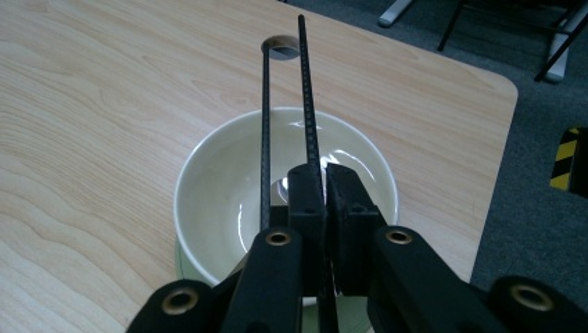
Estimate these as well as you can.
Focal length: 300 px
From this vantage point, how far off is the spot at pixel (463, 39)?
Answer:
Depth: 1467 mm.
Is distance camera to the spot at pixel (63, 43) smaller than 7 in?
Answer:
No.
